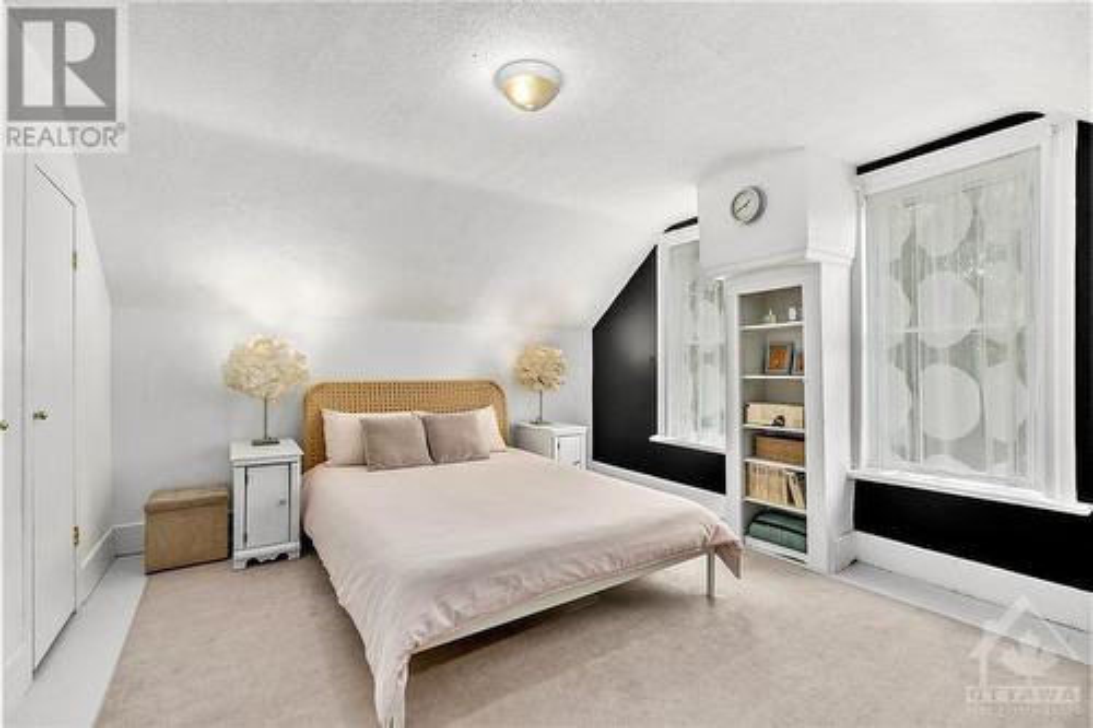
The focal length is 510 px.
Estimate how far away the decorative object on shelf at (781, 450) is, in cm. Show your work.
Edges: (752, 447), (805, 452)
Actual span ~ 36.4 cm
Span in the image = sqrt((805 - 752)**2 + (452 - 447)**2) = 53 px
Depth = focal length * actual span / span in the image = 510 * 36.4 / 53 = 350.3 cm
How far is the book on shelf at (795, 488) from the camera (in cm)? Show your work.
Edges: (795, 472), (797, 508)
Actual span ~ 24.3 cm
Span in the image = sqrt((797 - 795)**2 + (508 - 472)**2) = 36 px
Depth = focal length * actual span / span in the image = 510 * 24.3 / 36 = 344.2 cm
